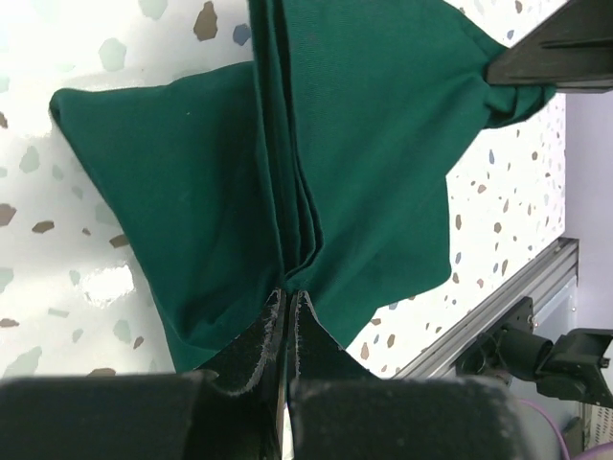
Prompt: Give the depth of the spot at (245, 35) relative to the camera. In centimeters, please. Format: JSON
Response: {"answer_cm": 26.1}

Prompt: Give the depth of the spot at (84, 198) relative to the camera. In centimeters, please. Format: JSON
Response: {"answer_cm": 21.6}

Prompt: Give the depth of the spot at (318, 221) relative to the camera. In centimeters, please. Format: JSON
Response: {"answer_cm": 16.6}

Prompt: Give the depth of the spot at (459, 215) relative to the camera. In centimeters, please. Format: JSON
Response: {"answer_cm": 45.3}

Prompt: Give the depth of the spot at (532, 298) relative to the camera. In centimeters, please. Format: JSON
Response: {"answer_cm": 60.3}

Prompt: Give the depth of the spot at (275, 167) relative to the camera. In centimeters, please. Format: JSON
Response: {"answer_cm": 16.6}

